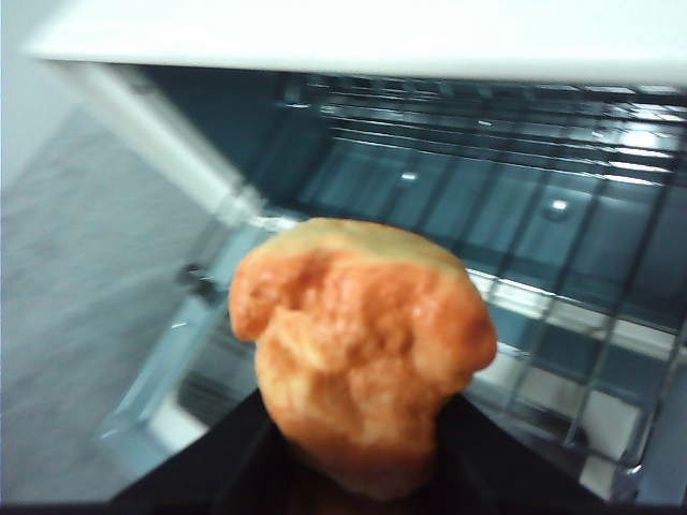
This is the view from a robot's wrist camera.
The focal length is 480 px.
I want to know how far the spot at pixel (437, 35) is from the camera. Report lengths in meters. approximately 0.105 m
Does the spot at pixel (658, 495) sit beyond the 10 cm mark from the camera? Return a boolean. true
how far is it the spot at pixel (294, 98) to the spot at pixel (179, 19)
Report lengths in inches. approximately 7.3 in
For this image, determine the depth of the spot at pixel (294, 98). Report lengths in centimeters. approximately 35.2 cm
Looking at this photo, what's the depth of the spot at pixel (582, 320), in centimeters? approximately 24.3 cm
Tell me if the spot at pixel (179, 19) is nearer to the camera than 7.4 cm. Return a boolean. false
